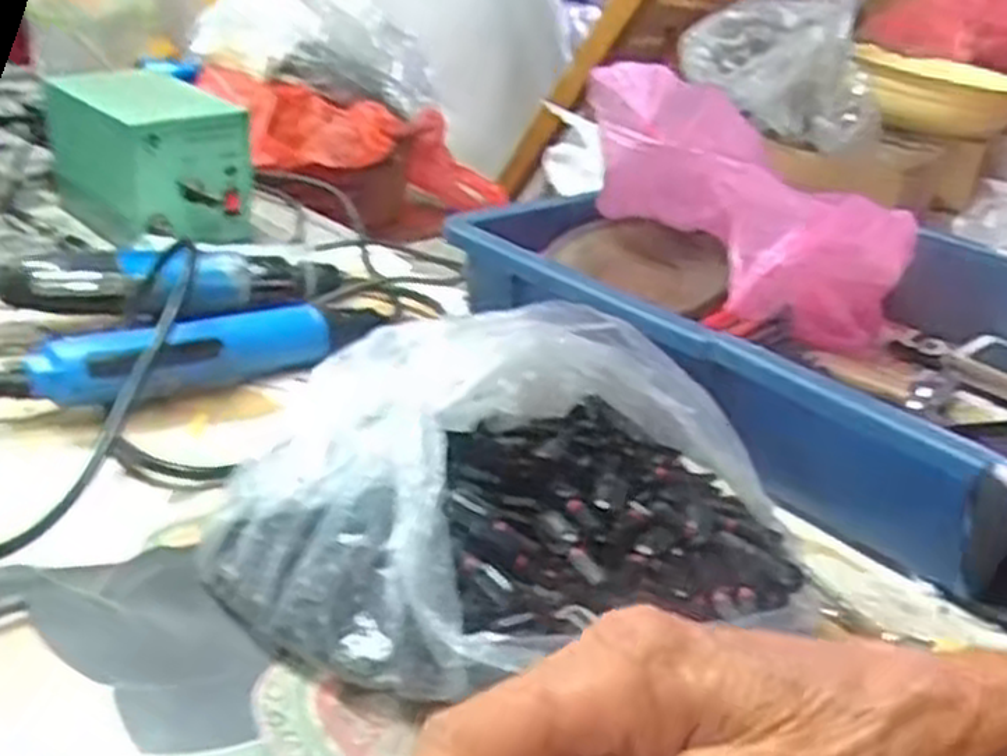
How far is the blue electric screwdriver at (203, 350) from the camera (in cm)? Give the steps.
Edge pixels: (24, 368), (384, 321)
Real size across the line of sight: about 20.2 cm
Size in the image = sqrt((384 - 24)^2 + (368 - 321)^2) = 363 px
Focal length: about 1050 px
Depth = focal length * real size / size in the image = 1050 * 20.2 / 363 = 58.4 cm
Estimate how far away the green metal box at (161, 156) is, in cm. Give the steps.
Edge pixels: (52, 152), (250, 152)
Real size across the line of sight: about 14.7 cm
Size in the image = 250 - 52 = 198 px
Depth = focal length * real size / size in the image = 1050 * 14.7 / 198 = 78.0 cm
